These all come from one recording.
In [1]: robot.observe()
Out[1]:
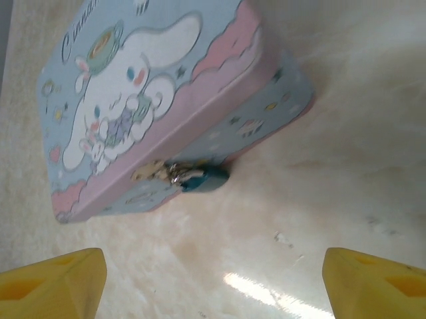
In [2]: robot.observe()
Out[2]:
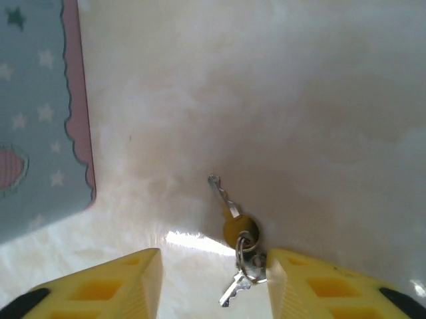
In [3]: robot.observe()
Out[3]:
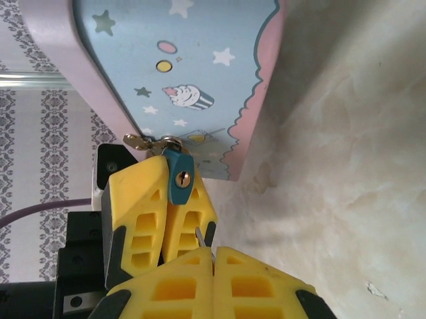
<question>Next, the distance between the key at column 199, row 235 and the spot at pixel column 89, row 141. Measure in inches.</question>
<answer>29.0 in</answer>
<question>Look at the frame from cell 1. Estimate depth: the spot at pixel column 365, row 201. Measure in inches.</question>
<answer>5.2 in</answer>
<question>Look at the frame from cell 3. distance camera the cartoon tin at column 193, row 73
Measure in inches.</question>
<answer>3.5 in</answer>
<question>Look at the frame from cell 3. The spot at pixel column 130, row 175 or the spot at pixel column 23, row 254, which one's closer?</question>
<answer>the spot at pixel column 130, row 175</answer>
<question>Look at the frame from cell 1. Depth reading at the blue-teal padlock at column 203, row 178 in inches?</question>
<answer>6.4 in</answer>
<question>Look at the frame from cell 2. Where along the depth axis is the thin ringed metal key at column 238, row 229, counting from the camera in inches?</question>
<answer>3.8 in</answer>
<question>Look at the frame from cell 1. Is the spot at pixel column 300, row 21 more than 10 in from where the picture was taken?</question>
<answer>no</answer>
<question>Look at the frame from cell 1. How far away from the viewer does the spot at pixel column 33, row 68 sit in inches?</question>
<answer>16.9 in</answer>
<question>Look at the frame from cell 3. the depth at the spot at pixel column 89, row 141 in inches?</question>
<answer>30.6 in</answer>
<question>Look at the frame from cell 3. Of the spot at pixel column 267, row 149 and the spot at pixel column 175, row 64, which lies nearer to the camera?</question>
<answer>the spot at pixel column 175, row 64</answer>
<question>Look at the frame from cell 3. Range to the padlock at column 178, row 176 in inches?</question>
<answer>4.9 in</answer>
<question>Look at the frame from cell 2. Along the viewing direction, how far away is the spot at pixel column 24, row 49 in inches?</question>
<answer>3.5 in</answer>
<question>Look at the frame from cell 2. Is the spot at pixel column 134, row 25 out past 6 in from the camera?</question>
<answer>no</answer>
